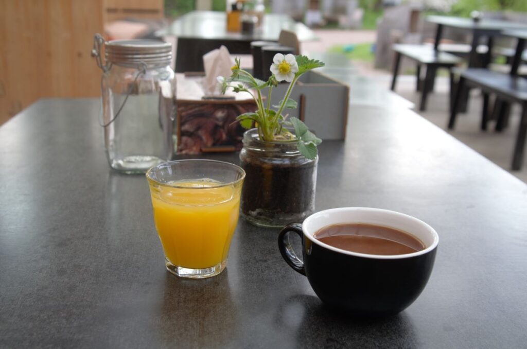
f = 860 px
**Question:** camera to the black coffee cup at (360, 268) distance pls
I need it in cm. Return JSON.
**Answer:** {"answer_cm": 67.8}

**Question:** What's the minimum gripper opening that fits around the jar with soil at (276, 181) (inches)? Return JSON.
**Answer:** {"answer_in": 3.0}

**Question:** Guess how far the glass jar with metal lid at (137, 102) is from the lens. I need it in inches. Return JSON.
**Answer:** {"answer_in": 42.5}

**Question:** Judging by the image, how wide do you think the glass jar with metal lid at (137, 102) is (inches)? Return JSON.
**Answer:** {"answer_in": 3.4}

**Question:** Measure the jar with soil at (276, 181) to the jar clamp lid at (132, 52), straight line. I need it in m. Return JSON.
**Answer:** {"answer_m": 0.251}

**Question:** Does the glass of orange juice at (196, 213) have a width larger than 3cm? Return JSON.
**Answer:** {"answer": true}

